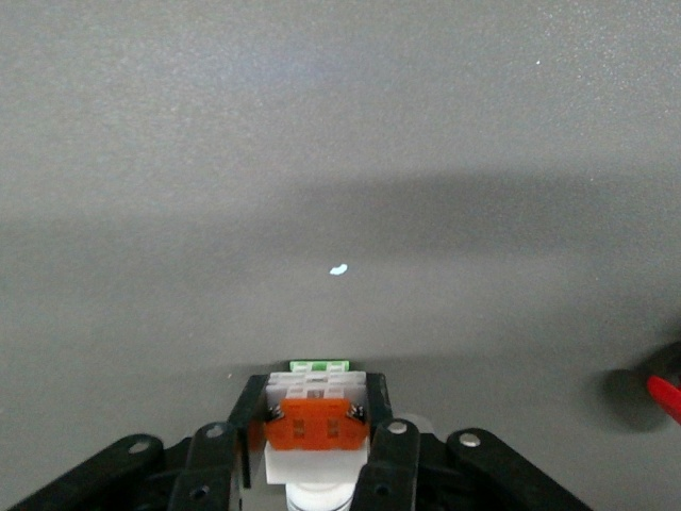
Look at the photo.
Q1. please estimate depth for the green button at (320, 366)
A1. 169 millimetres

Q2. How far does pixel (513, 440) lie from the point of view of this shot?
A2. 182 millimetres

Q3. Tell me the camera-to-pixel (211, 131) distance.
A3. 150 millimetres

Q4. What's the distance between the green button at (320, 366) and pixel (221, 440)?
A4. 60 millimetres

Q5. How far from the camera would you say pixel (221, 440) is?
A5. 114 millimetres

